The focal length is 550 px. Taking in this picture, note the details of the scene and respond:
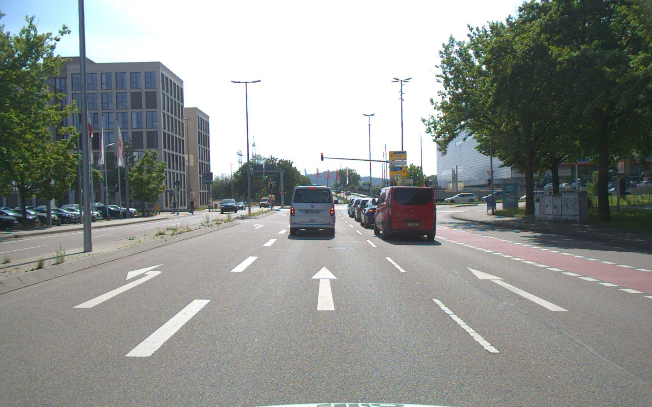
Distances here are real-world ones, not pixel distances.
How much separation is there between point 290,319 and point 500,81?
71.9 feet

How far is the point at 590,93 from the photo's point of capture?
22.9m

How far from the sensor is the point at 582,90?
22784mm

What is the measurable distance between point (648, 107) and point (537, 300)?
21.1 m

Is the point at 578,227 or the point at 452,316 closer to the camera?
the point at 452,316

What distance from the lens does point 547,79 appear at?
25.3 meters

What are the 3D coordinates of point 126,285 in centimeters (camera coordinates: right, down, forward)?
(-351, 140, 939)

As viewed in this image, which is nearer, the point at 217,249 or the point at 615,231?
the point at 217,249

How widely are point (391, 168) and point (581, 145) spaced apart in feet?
115

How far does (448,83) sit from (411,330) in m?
34.1

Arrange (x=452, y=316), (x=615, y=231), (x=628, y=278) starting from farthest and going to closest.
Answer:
(x=615, y=231) > (x=628, y=278) > (x=452, y=316)

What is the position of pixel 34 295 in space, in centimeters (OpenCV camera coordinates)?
(-448, 137, 828)

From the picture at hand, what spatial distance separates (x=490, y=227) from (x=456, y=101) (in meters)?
11.0

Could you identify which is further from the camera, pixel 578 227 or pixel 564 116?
pixel 564 116

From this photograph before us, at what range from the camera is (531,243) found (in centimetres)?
1844

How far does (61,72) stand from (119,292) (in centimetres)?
2401

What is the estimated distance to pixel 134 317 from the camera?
684 centimetres

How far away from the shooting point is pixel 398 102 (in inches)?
2503

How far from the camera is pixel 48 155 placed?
3086 cm

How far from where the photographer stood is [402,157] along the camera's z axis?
62036 mm

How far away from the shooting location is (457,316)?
23.6 ft

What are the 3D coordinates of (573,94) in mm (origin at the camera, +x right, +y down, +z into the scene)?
(10154, -4222, 22982)

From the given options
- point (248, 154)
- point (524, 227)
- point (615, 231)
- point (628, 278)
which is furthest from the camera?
point (248, 154)
